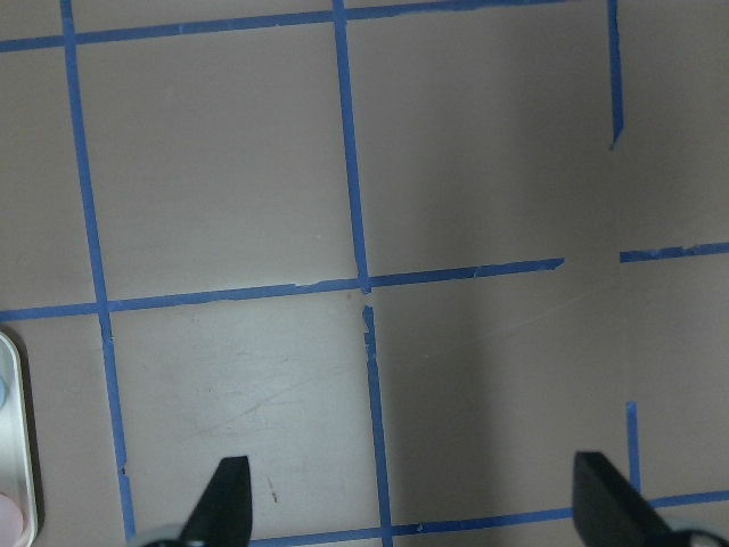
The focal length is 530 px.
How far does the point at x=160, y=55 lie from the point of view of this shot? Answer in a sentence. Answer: The point at x=160, y=55 sits about 467 mm away.
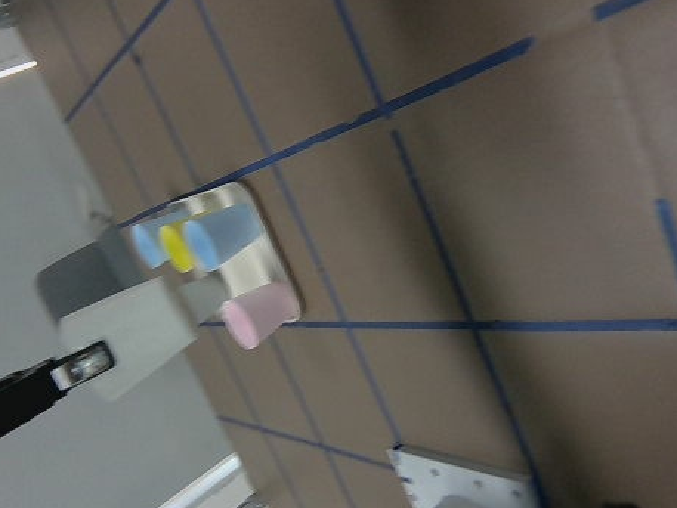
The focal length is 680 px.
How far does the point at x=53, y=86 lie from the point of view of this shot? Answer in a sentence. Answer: The point at x=53, y=86 sits about 1374 mm away.
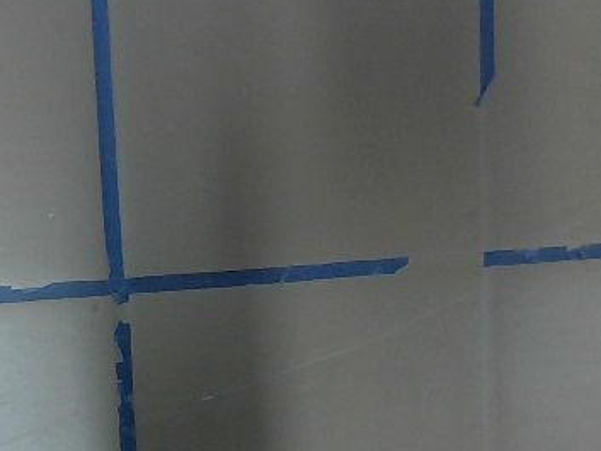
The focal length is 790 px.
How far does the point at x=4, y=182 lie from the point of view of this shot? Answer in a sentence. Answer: The point at x=4, y=182 sits about 453 mm away.
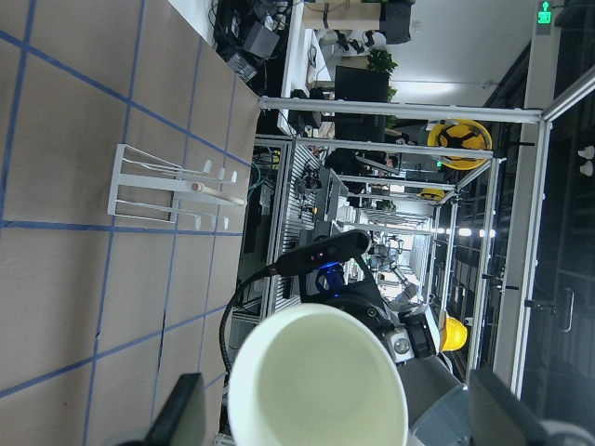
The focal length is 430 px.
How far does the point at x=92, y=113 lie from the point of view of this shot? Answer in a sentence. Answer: The point at x=92, y=113 sits about 720 mm away.
